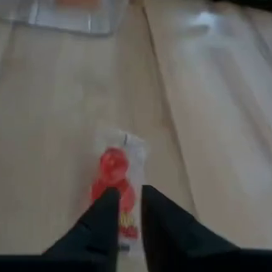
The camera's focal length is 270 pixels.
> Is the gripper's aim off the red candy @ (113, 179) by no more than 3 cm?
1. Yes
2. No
1.
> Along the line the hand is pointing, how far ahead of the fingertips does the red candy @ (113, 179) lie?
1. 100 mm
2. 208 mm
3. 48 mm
3.
